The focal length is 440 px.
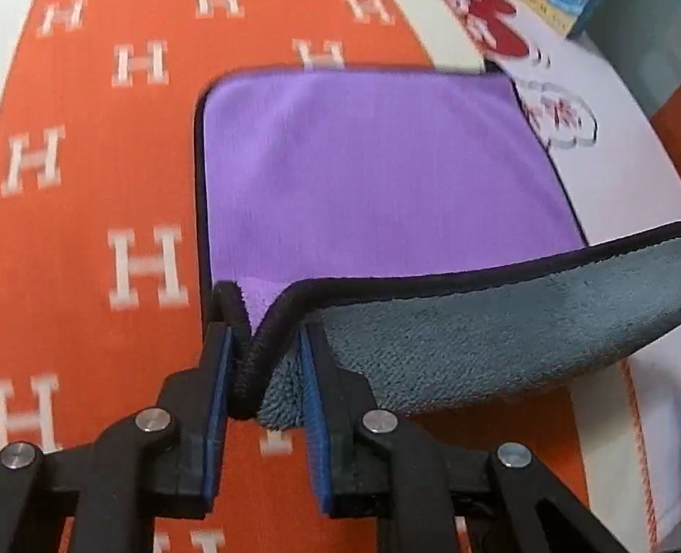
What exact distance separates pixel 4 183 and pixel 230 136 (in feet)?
0.532

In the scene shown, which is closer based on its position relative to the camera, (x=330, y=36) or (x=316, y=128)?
(x=316, y=128)

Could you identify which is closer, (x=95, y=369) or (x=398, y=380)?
(x=398, y=380)

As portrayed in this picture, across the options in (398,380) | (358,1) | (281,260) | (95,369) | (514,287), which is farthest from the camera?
(358,1)

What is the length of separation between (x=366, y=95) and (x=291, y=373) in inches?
10.28

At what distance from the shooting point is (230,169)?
26.6 cm

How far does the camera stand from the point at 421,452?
0.073m

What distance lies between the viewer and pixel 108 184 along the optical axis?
0.249m

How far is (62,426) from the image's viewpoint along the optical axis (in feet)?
0.627

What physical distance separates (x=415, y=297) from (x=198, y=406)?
85 millimetres

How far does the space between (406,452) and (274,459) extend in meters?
0.164

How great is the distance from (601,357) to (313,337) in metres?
0.150

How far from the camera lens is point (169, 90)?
0.944 feet

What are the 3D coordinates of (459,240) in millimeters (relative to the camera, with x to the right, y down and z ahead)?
(80, -22, 290)

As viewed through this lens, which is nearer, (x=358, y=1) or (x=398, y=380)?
(x=398, y=380)

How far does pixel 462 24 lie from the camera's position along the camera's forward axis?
16.36 inches

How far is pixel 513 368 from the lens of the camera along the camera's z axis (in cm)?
15.9

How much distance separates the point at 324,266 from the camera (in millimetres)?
257

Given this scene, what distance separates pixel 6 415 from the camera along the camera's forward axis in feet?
0.598

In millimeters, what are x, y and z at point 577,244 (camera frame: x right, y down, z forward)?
(194, -20, 320)

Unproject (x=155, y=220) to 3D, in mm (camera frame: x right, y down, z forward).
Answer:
(-111, -33, 249)

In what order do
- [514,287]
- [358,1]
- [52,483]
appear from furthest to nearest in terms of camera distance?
1. [358,1]
2. [514,287]
3. [52,483]
